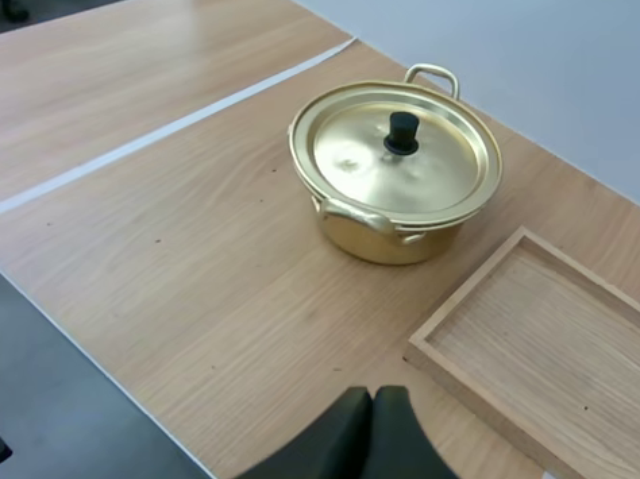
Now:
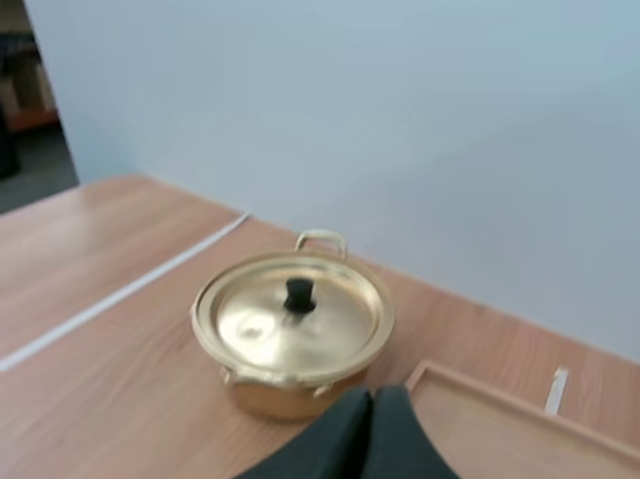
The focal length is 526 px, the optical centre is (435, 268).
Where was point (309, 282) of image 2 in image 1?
[415, 121]
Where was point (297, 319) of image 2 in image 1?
[397, 158]
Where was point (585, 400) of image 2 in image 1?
out of view
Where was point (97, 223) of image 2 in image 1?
[202, 25]
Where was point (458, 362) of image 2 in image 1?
[558, 237]
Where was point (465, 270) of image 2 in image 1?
[583, 138]
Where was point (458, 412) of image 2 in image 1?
[549, 289]
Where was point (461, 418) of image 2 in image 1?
[551, 296]
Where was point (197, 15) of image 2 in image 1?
out of view
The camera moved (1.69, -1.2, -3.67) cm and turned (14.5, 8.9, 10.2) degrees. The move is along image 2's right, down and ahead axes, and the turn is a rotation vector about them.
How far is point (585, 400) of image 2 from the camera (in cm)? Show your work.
In image 1: out of view, so can't triangulate
Depth by eye: about 46.7 cm
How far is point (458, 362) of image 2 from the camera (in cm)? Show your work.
In image 1: (558, 237)
Lens distortion: small
Corrected for the turn = (558, 237) rotated by (-14.5, -8.9, -10.2) degrees = (480, 356)
Shift in x = 480 - 458 = 22 px
Pixels from centre = 480 - 435 = 45 px
Depth = (focal length * move right - pixels from centre * move ahead) / shift = (526 * 1.69 - 45 * (-3.67)) / 22 = (888.94 - (-165.15)) / 22 = 1054.09 / 22 = 47.9 cm
